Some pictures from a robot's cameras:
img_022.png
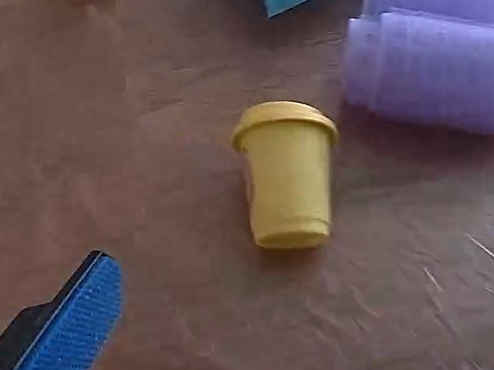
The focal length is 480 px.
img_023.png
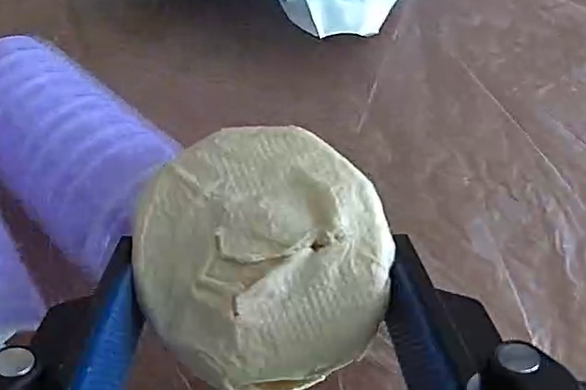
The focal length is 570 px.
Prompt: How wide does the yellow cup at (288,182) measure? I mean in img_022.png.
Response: 1.0 inches

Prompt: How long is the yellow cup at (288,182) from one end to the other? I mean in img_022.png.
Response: 1.8 inches

